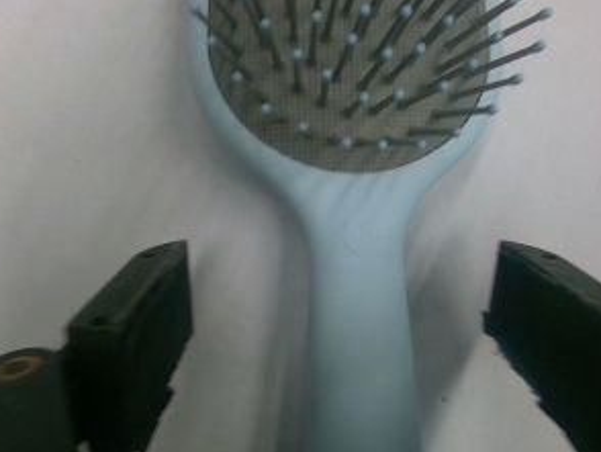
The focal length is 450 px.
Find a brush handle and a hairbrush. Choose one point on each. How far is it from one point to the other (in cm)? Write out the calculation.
Brush handle: pixel (364, 444), depth: about 8.5 cm
Hairbrush: pixel (348, 82), depth: about 9.3 cm
Gap in the image plane: about 7.2 cm
Depth gap = 9.3 - 8.5 = 0.8 cm
Straight-line distance = sqrt(gap in the image plane^2 + depth gap^2) = sqrt(7.2^2 + 0.8^2) = 7.2 cm
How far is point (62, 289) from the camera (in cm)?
10.7
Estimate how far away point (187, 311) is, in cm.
8.7
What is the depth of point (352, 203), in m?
0.093
